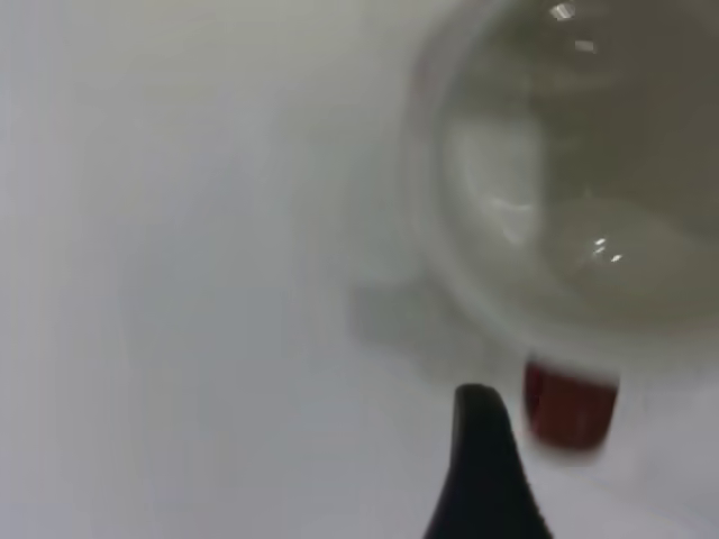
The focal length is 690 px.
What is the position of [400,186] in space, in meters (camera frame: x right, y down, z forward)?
(0.012, -0.032, 0.244)

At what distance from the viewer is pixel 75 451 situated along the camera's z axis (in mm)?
314

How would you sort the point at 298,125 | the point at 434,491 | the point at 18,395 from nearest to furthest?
1. the point at 434,491
2. the point at 298,125
3. the point at 18,395

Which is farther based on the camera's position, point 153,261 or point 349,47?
point 153,261

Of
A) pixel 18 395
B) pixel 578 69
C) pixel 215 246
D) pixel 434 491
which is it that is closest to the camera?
pixel 434 491

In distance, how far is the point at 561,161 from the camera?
0.745ft

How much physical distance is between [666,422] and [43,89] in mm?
262

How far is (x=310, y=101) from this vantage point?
0.242 m

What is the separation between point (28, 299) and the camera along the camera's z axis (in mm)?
296

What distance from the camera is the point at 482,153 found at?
9.18 inches

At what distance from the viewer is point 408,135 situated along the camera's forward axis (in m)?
0.238

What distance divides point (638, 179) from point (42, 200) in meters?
0.225

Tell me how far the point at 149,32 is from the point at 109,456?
183 mm

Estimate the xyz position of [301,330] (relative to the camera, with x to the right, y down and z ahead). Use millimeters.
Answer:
(-26, 21, 271)

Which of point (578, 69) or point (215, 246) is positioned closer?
point (578, 69)

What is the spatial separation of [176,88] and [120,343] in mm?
110

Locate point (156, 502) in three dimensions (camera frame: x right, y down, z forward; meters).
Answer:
(-0.094, 0.101, 0.312)

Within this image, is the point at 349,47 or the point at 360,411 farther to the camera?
the point at 360,411

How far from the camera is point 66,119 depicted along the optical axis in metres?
0.266

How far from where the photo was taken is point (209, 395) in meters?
0.289

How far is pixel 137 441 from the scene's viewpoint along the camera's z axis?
30.5 cm

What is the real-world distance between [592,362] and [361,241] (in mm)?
94

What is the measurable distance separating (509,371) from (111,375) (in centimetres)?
16.8
